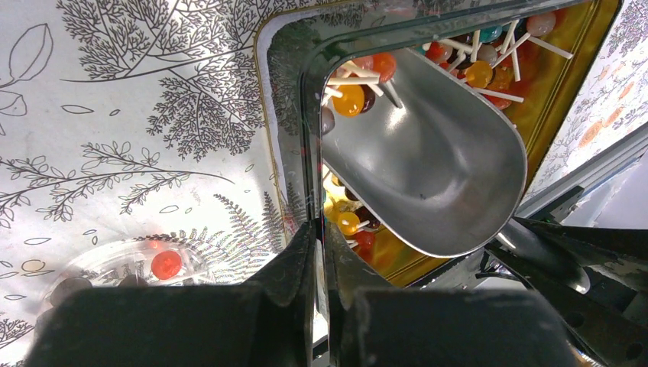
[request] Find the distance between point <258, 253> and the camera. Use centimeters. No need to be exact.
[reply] The depth of point <258, 253> is 21 centimeters.
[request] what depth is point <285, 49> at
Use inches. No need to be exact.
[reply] Point <285, 49> has a depth from the camera of 5 inches.
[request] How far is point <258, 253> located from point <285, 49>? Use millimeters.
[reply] distance from point <258, 253> to point <285, 49> is roughly 137 millimeters
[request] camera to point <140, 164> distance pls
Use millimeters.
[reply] The camera sees point <140, 164> at a depth of 140 millimeters.
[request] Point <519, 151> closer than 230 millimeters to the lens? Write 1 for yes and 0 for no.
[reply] 1
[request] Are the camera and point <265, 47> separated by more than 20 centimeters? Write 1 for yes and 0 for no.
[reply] 0
